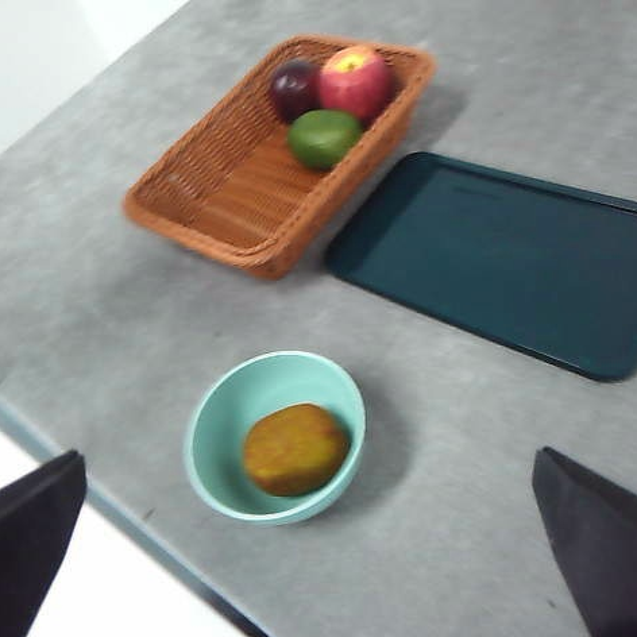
<question>To end up at the plate at <516, 258>, should the orange-brown fruit at <296, 450> be nudged left or right?</question>
<answer>right</answer>
<question>Would a leftward move of the gripper carry it away from the mint-teal bowl at <212, 447>?</question>
<answer>No</answer>
<question>To bring the orange-brown fruit at <296, 450> over to the plate at <516, 258>, does the robot need to move it down or up in the image?</question>
<answer>up</answer>
